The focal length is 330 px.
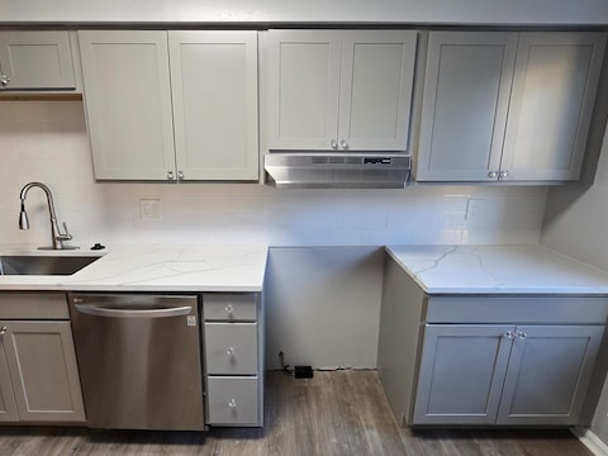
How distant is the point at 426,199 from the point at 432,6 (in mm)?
1037

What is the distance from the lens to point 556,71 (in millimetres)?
1706

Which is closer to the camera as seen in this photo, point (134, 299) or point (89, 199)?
point (134, 299)

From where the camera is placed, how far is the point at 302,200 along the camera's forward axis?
210 centimetres

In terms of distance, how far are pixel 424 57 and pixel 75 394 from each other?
96.1 inches

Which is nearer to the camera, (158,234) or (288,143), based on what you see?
(288,143)

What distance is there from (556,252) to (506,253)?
32cm

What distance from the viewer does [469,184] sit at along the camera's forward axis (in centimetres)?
182

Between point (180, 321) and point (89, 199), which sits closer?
point (180, 321)

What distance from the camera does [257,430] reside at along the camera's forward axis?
184 centimetres

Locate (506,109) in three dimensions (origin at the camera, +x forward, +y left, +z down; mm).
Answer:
(1730, -1009, -596)

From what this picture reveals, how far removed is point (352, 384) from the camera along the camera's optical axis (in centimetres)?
225

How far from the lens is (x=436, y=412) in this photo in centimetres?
177

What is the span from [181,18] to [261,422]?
2.06 meters

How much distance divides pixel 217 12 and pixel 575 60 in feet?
5.74

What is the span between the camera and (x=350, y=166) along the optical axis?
169 cm

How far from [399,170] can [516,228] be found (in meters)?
1.06

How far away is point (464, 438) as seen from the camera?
187 centimetres

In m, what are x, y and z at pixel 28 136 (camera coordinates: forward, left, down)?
(1.89, 1.67, -0.55)

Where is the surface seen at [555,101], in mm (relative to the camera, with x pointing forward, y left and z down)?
(1741, -1254, -632)

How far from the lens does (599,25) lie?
5.35ft
